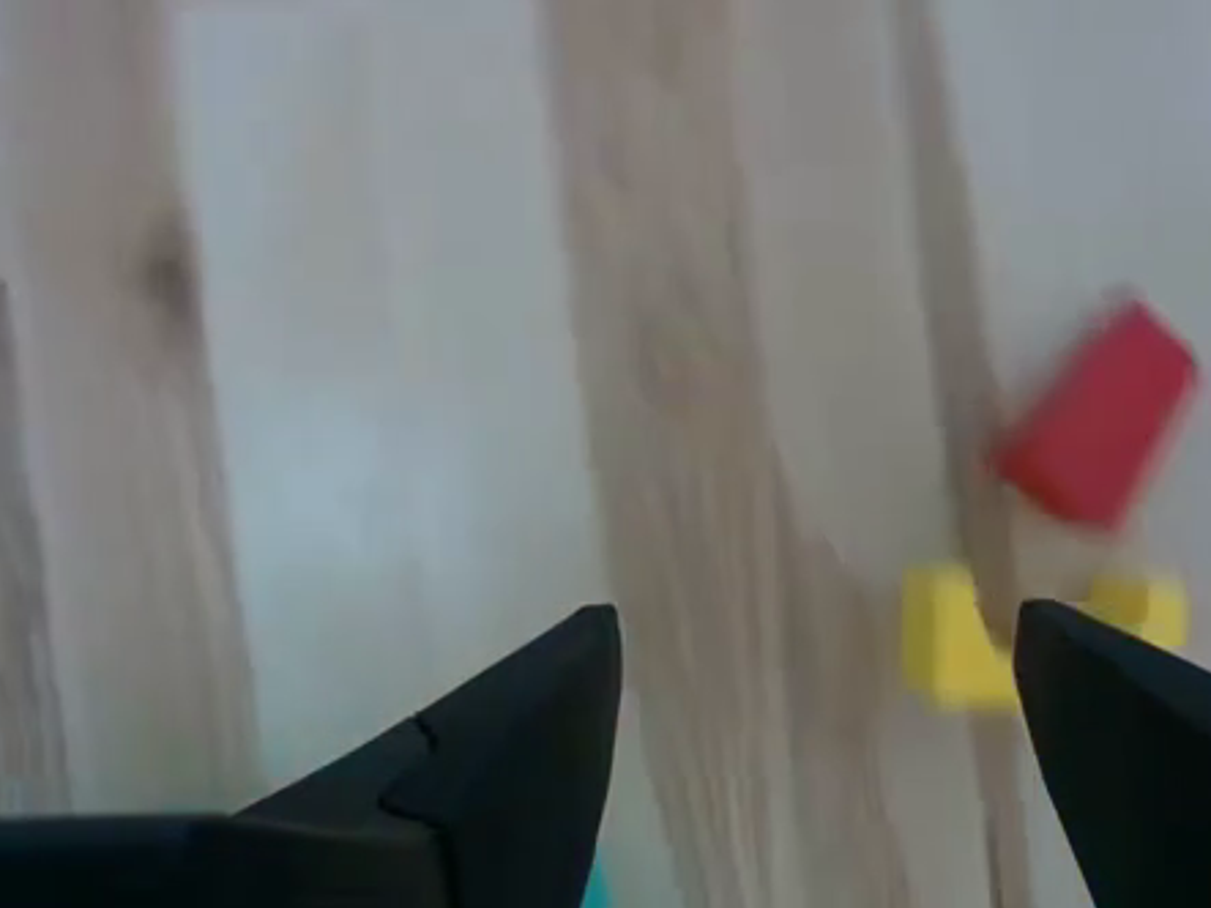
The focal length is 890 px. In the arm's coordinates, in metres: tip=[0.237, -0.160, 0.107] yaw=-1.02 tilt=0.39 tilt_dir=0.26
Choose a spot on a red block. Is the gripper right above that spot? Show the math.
Red block: at (1075, 455)
Going straight down, the gripper lands at: (724, 578)
Offset right in the image ≈ 0.084 m
Offset up in the image ≈ 0.029 m
Image right, in the arm's axes = (cos(yaw), sin(yaw)) = (cos(-1.02), sin(-1.02)) = (0.523, -0.852)
Image up, in the arm's axes = (-sin(yaw), cos(yaw)) = (0.852, 0.523)
Move = offset right × image right + offset up × image up = 0.084 × (0.523, -0.852) + 0.029 × (0.852, 0.523) = (0.069, -0.056) m
New position = tip + move = (0.237, -0.160) + (0.069, -0.056) = (0.306, -0.216) m
Distance to move = √(0.069² + (-0.056)²) = 0.089 m
Lined up (within 0.02 m)? 0.089 ≥ 0.02, so no
